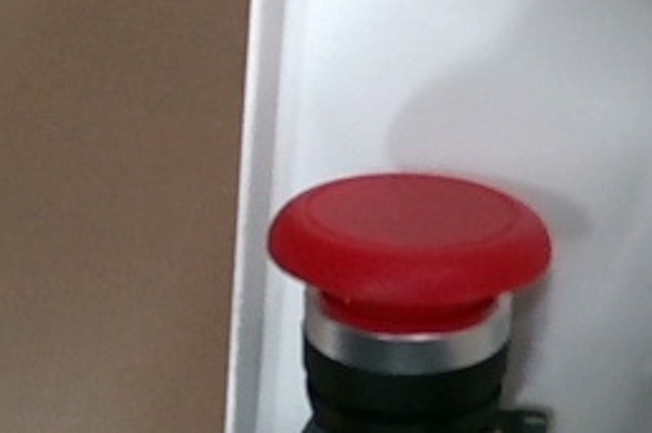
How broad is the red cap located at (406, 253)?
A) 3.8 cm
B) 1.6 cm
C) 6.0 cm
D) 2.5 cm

A) 3.8 cm

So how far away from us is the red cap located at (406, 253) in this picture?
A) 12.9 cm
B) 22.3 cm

A) 12.9 cm

